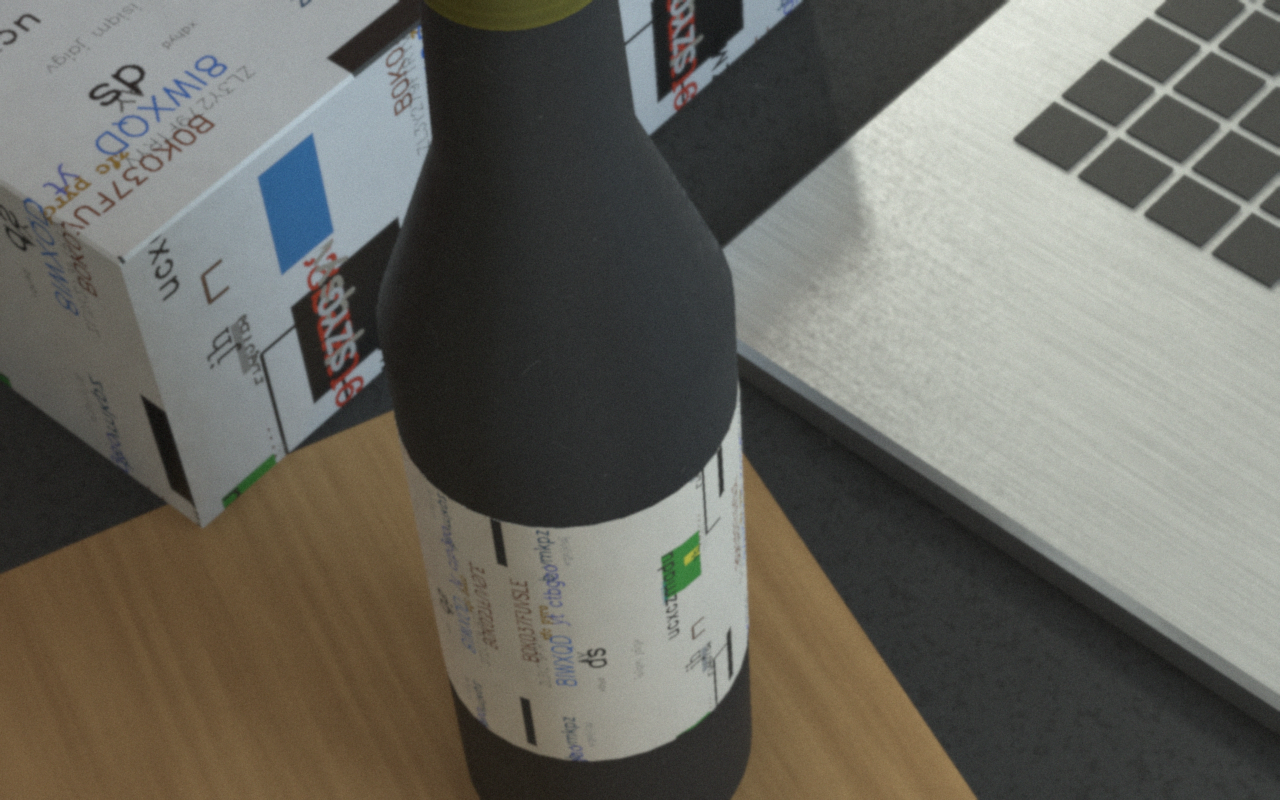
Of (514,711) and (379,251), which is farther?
(379,251)

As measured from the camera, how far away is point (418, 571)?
1.885 ft

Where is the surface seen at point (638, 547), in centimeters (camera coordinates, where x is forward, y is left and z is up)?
(44.6, 0.0, -2.5)

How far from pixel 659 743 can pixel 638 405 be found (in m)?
0.100

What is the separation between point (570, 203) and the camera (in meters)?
0.398

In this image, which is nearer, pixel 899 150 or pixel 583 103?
pixel 583 103

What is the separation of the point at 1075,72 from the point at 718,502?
23.0 centimetres

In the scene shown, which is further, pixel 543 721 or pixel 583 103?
pixel 543 721

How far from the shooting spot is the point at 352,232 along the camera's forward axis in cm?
57.2

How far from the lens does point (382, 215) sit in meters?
0.578

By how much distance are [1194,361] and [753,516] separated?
10.4cm

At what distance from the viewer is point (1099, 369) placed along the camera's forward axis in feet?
1.917

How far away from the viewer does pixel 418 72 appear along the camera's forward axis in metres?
0.561

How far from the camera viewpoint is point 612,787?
19.86 inches

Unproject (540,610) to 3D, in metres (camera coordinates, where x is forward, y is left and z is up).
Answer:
(0.457, 0.017, -0.037)

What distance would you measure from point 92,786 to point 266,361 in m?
0.098

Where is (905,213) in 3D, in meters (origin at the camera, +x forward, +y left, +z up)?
(0.617, -0.062, 0.044)

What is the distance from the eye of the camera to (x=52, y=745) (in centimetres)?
55.2

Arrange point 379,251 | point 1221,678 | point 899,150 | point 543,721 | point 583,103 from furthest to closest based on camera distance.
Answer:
point 899,150, point 379,251, point 1221,678, point 543,721, point 583,103

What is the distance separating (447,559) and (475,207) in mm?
84

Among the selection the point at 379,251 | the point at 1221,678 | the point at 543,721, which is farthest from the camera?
the point at 379,251

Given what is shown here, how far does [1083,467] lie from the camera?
0.568 meters

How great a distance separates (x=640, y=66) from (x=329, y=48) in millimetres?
106
